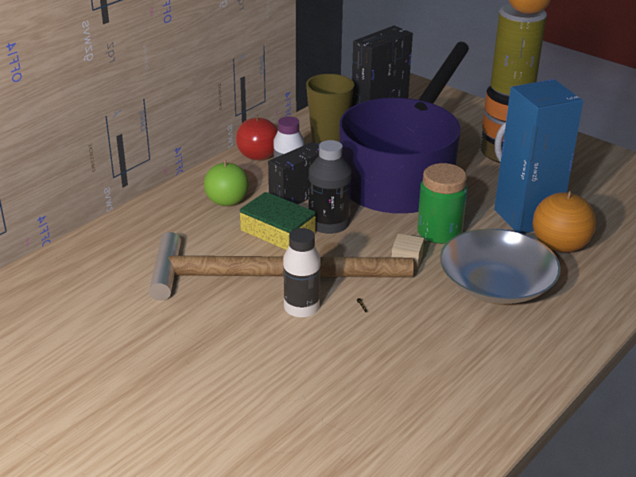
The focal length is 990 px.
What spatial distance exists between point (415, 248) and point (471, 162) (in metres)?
0.289

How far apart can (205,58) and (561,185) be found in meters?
0.718

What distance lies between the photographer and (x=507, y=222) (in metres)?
1.352

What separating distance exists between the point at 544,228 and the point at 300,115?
19.87 inches

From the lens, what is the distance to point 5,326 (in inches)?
45.71

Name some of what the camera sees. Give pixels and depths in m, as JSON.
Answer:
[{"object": "bowl", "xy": [499, 265], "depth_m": 1.266}, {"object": "jar", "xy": [442, 203], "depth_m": 1.268}, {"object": "sponge", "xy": [275, 219], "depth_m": 1.292}, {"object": "cup", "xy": [327, 105], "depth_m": 1.434}]

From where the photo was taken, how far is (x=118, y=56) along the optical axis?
1.578m

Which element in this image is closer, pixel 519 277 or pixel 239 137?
pixel 519 277

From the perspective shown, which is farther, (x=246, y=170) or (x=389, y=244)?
(x=246, y=170)

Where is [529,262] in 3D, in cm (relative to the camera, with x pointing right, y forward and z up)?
(27.0, 125.8, -3.1)

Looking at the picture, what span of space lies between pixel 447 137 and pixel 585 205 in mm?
250

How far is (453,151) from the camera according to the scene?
4.457ft

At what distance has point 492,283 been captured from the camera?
4.049ft

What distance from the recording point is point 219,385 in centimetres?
108.2

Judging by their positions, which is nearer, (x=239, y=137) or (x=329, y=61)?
(x=239, y=137)

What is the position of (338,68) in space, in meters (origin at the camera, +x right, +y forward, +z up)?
(0.055, 2.657, 0.458)

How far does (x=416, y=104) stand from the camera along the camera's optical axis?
1.449 metres

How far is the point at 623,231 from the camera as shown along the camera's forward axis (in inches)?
52.76
